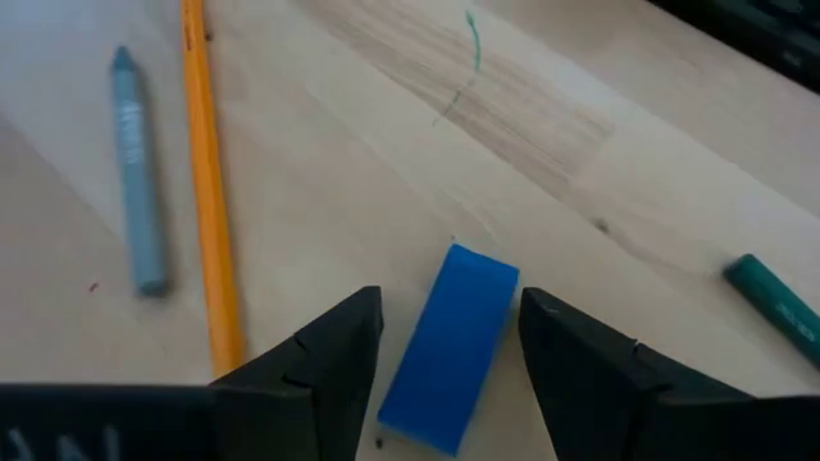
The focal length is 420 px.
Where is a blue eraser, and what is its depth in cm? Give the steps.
Position in the image: (451, 331)
Endpoints: (409, 341), (487, 373)
Size in pixels = sqrt((487 - 409)^2 + (373 - 341)^2) = 84 px
Real size: about 1.9 cm
Depth = focal length * real size / size in pixels = 420 * 1.9 / 84 = 9.5 cm
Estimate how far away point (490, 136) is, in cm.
11.9
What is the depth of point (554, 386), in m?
0.083
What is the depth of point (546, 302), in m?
0.091
